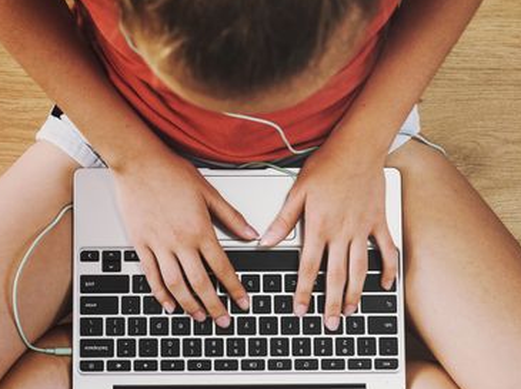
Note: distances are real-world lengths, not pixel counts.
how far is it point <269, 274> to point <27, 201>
The real-world distance between point <269, 274> and point <27, 201> is approximately 0.222 m.
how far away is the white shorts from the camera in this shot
The white shorts lie at roughly 1.064 m from the camera.
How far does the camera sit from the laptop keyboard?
The range from the camera to the laptop keyboard is 1.020 m.
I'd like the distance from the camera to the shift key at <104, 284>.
Relative to the camera, the shift key at <104, 284> sits at a depth of 1.021 m.
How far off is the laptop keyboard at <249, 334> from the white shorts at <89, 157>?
Taking depth into account, the white shorts at <89, 157> and the laptop keyboard at <249, 334> are 0.216 m apart.
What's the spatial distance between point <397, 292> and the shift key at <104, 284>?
The straight-line distance between point <397, 292> and the shift key at <104, 284> is 0.254 m.
